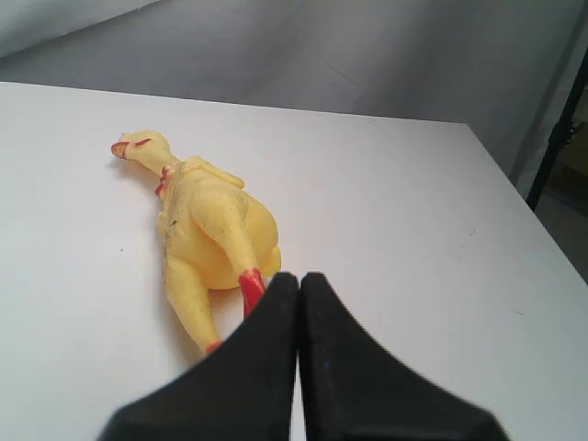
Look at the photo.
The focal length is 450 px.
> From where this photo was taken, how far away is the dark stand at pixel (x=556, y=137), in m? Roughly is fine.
0.67 m
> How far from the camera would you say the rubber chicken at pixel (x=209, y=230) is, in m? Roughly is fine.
0.31 m
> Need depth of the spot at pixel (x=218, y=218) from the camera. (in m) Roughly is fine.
0.31 m
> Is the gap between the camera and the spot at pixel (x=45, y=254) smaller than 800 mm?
yes
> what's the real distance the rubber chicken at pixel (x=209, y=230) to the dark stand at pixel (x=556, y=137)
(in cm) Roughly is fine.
58 cm
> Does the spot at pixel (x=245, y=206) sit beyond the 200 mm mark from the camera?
yes
